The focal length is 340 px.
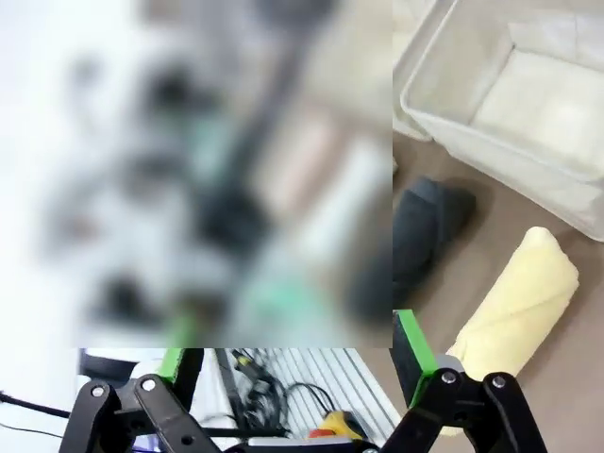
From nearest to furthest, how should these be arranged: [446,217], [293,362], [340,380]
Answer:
[446,217]
[340,380]
[293,362]

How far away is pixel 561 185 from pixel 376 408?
1.747 feet

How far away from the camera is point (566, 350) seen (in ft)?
0.854

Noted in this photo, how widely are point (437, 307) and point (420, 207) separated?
131 mm

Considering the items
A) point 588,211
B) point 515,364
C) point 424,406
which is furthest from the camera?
point 515,364

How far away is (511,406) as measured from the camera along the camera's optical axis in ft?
0.251

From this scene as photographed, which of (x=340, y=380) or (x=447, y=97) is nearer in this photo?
(x=447, y=97)

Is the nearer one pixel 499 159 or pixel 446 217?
pixel 499 159

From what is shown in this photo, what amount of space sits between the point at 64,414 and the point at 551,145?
0.837 meters

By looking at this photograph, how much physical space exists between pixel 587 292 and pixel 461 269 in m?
0.167

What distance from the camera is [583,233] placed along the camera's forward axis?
27.3cm

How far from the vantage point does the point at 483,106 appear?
1.382ft

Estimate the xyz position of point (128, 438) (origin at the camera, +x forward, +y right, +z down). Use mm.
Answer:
(87, -57, 67)

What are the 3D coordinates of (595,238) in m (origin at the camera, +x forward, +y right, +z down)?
(0.258, 0.300, 0.004)

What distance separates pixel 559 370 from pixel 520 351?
66mm

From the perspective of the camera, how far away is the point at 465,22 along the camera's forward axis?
36.5 centimetres

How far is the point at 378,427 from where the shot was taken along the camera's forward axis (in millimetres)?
574

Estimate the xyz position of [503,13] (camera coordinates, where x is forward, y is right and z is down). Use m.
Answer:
(0.346, 0.279, -0.307)

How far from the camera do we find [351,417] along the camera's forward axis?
0.622 meters

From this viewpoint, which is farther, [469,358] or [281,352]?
[281,352]

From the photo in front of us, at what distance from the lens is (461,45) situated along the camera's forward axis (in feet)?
1.261

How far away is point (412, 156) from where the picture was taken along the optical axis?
0.514m

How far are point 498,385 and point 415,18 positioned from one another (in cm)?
62.3
